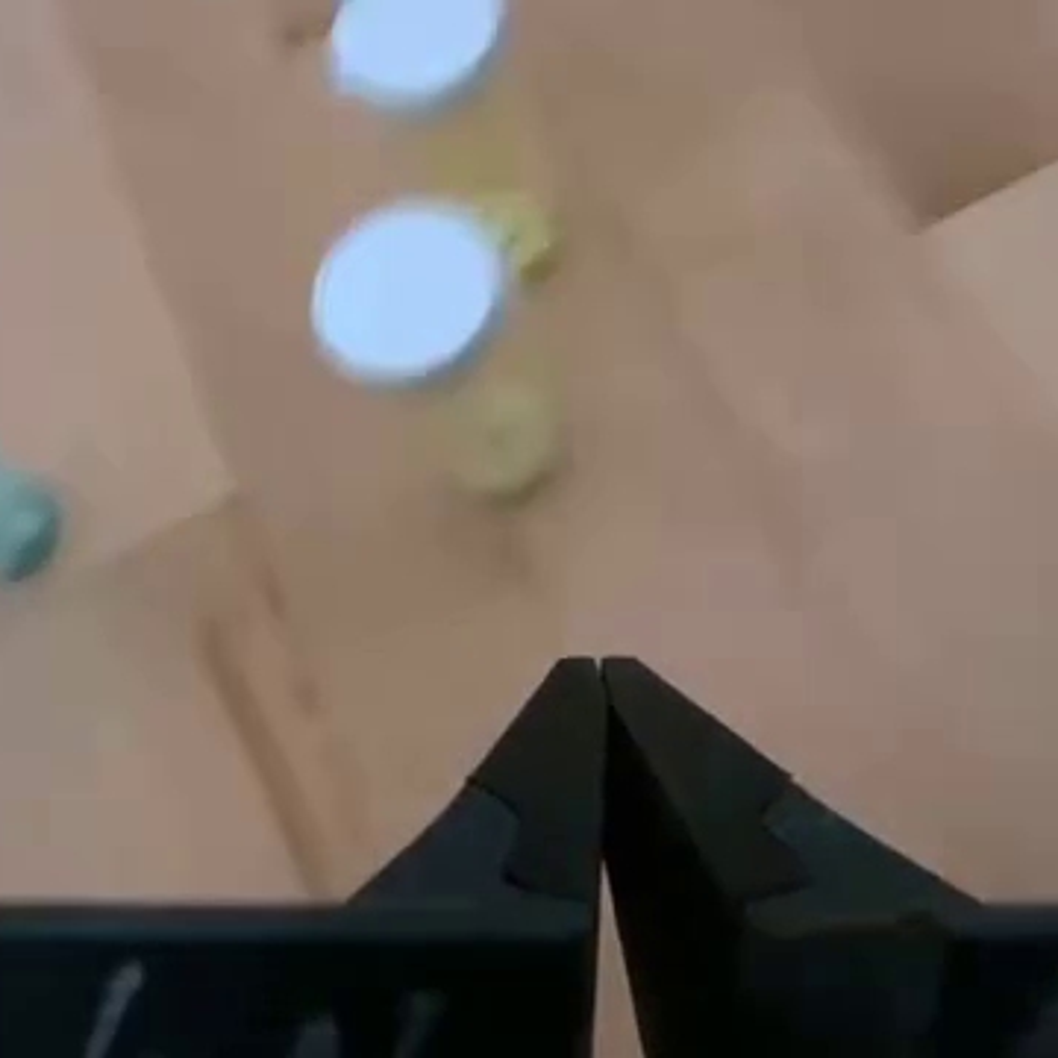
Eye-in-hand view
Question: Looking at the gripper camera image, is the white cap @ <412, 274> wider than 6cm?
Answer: no

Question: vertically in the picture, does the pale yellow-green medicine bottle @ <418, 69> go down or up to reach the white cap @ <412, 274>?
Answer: down

